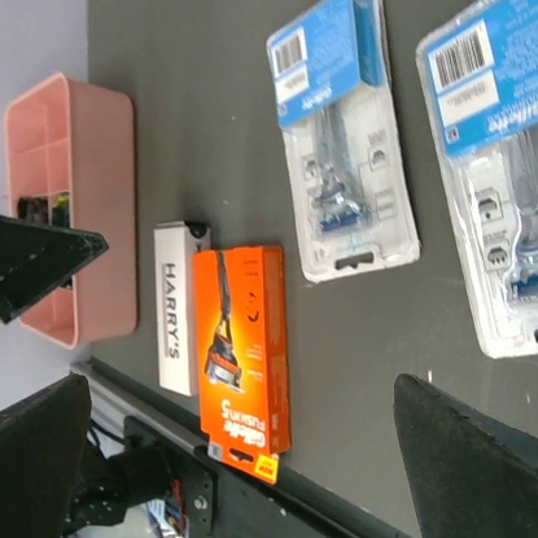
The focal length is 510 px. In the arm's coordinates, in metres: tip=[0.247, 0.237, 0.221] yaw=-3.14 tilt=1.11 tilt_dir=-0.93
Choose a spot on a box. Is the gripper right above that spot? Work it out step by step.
Box: at (241, 297)
Going straight down, the gripper lands at: (528, 337)
Error right in the image ~ -0.227 m
Error up in the image ~ 0.015 m
Image right, in the arm's axes = (cos(yaw), sin(yaw)) = (cos(-3.14), sin(-3.14)) = (-1.000, -0.002)
Image up, in the arm's axes = (-sin(yaw), cos(yaw)) = (0.002, -1.000)
Move = error right * image right + error up * image up = -0.227 * (-1.000, -0.002) + 0.015 * (0.002, -1.000) = (0.227, -0.015) m
Target = tip + move = (0.247, 0.237) + (0.227, -0.015) = (0.474, 0.222) m
Length of the move = sqrt(0.227**2 + (-0.015)**2) = 0.227 m
Lined up (within 0.02 m)? 0.227 >= 0.02, so no
